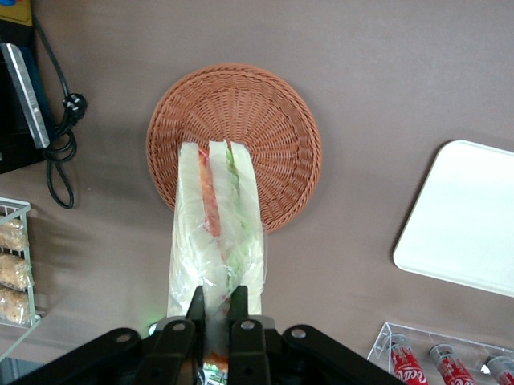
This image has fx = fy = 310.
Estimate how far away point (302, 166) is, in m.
0.541
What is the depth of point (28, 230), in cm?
67.2
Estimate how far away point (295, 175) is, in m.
0.556
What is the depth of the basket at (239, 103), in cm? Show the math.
Actual size: about 28.7 cm
Edges: (150, 123), (321, 163)
Size in pixels = sqrt((321 - 150)^2 + (163 - 123)^2) = 176 px
Depth = focal length * actual size / size in pixels = 310 * 28.7 / 176 = 50.6 cm
